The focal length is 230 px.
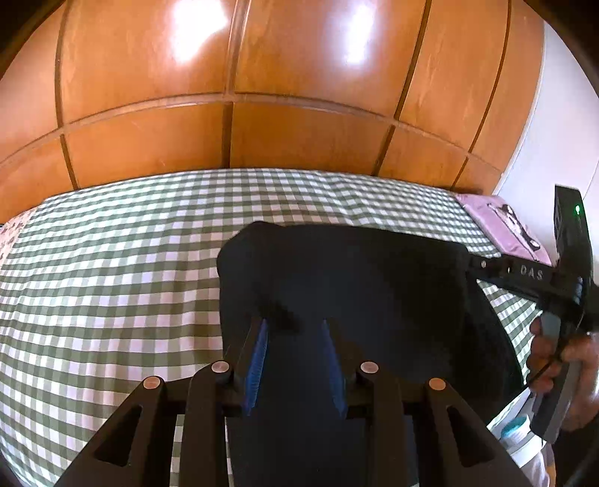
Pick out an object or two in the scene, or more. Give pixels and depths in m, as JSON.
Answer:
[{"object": "checked bedspread", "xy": [112, 262], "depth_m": 0.229}]

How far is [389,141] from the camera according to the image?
51.0cm

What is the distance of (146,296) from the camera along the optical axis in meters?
0.212

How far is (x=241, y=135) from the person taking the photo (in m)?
0.416

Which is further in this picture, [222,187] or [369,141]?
[369,141]

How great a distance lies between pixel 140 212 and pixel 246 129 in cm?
26.3

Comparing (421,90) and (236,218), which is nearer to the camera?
(236,218)

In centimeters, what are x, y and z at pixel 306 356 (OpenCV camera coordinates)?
(0.9, 7.9, 17.9)

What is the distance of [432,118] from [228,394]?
715mm

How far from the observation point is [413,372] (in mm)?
185

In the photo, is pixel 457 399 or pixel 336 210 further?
pixel 336 210

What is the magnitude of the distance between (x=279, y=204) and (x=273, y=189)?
49 mm

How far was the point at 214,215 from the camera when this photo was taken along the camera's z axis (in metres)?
0.319

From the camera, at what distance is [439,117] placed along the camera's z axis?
46.6 cm

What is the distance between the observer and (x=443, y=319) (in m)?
0.223

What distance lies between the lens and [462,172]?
64.2 centimetres

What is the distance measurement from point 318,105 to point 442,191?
0.480 m

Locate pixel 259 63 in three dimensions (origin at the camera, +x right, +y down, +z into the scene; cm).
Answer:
(-7.0, -36.7, 31.2)
